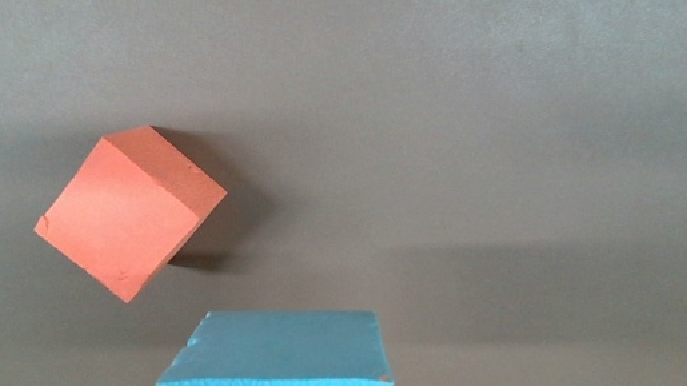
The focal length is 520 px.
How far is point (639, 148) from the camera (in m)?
0.279
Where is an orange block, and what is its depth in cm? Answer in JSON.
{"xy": [138, 197], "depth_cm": 24.2}
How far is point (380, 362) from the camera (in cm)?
13.1
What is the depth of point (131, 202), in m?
0.242
